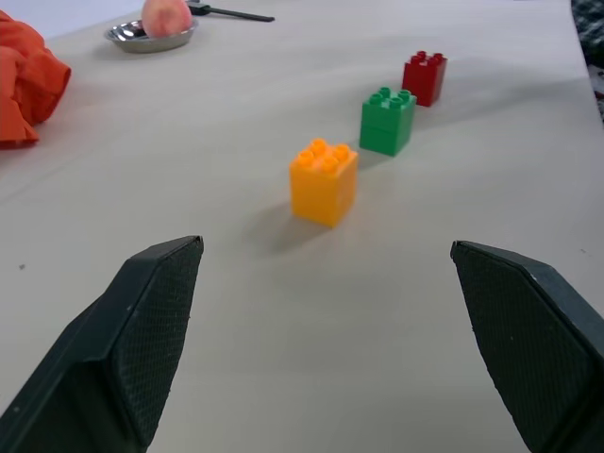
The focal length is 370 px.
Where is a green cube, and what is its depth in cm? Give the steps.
Location: (387, 123)
Edges: (362, 117), (412, 125)
Size in the image = sqrt((412 - 362)**2 + (125 - 117)**2) = 51 px
Physical size ~ 4.0 cm
Distance from the camera = focal length * physical size / size in the image = 370 * 4.0 / 51 = 29.0 cm
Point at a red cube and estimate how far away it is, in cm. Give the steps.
Location: (425, 71)
Edges: (417, 104), (427, 56)
Size in the image = sqrt((427 - 417)**2 + (104 - 56)**2) = 49 px
Physical size ~ 4.3 cm
Distance from the camera = focal length * physical size / size in the image = 370 * 4.3 / 49 = 32.5 cm
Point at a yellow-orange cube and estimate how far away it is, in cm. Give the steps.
Location: (324, 170)
Edges: (313, 220), (330, 145)
Size in the image = sqrt((330 - 313)**2 + (220 - 145)**2) = 77 px
Physical size ~ 4.8 cm
Distance from the camera = focal length * physical size / size in the image = 370 * 4.8 / 77 = 23.1 cm
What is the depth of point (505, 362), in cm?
7.5
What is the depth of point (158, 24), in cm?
53.4
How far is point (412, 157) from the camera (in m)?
0.28
